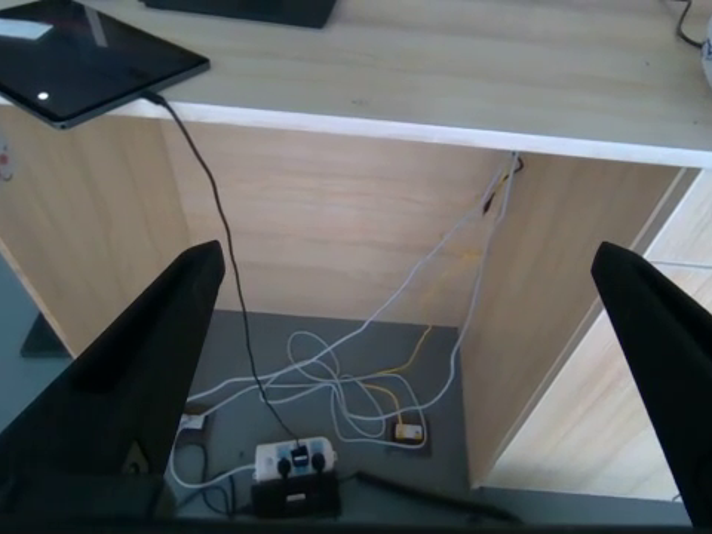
Tell me the distance from the viewpoint to the power strip at (x=297, y=463).
A) 0.295 meters B) 1.155 meters C) 0.584 meters
=> B
Taking the spot at pixel (x=430, y=120) as the reference, how far behind it is the spot at pixel (x=264, y=292) in depth?
A) 2.868 meters B) 1.651 meters C) 0.950 meters D) 4.982 meters
=> C
What's the range from the camera to the spot at pixel (x=463, y=284)?
A) 0.314 meters B) 1.308 meters C) 0.641 meters D) 0.154 meters
=> B
how far away is the power strip at (x=297, y=463) from the spot at pixel (x=384, y=370)
A) 0.710 meters B) 0.346 meters C) 1.458 meters
=> B
Find the distance between the spot at pixel (x=316, y=129) and the spot at pixel (x=398, y=159).
A) 0.296 meters B) 0.616 meters
=> B
How far does the spot at pixel (x=463, y=284) sit from the spot at pixel (x=264, y=292)?
A) 0.553 meters B) 0.365 meters
=> A
